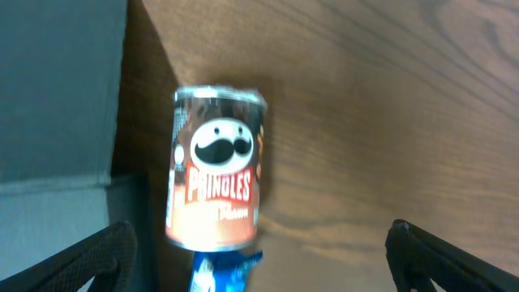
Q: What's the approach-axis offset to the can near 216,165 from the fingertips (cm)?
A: 7.3
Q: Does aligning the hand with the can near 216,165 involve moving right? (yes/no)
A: No
